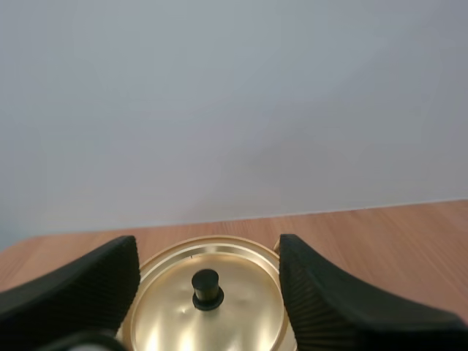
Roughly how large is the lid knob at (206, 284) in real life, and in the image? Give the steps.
Physical span ≈ 3.1 cm
Edge pixels: (206, 269), (208, 310)
Apparent span = √((208 − 206)² + (310 − 269)²) = 41 px
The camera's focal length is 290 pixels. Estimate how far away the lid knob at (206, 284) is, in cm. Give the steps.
Distance from the camera = focal length × physical span ÷ apparent span = 290 × 3.1 ÷ 41 = 21.9 cm
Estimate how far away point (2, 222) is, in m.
0.438
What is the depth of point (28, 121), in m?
0.360
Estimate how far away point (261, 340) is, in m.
0.213
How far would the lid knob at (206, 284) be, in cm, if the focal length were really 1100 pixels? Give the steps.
Distance from the camera = focal length × physical span ÷ apparent span = 1100 × 3.1 ÷ 41 = 83.2 cm
